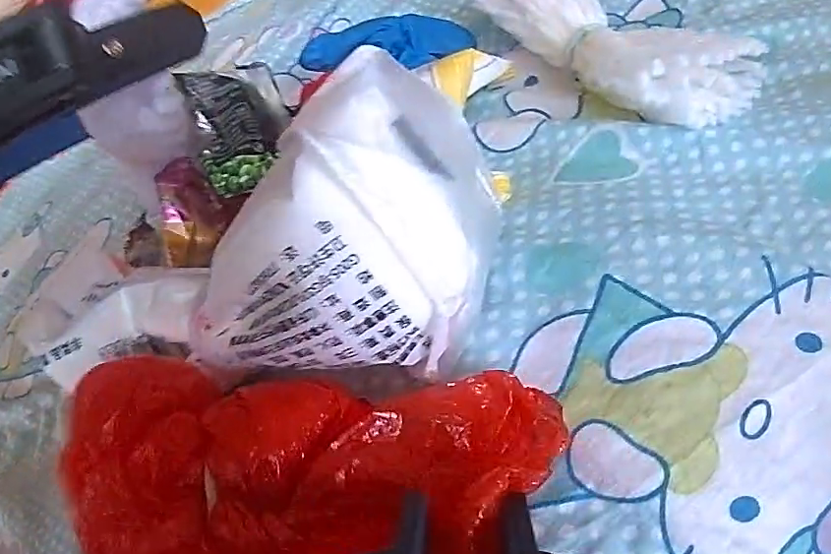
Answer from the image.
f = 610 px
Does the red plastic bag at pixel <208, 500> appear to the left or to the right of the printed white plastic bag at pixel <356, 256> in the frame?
left
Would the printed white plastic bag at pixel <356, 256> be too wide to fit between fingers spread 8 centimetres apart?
nope
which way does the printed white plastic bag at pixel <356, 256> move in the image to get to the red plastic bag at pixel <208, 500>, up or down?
down
